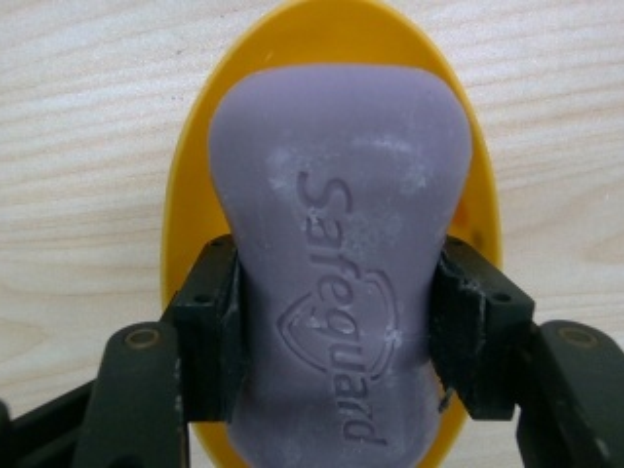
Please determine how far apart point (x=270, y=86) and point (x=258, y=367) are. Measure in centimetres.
5.3 centimetres
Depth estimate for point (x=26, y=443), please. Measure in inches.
2.3 inches
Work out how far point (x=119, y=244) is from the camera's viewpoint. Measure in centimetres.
14.6 centimetres
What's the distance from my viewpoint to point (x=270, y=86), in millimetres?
74 millimetres
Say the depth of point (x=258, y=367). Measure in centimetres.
8.4 centimetres
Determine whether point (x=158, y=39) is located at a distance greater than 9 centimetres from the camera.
yes
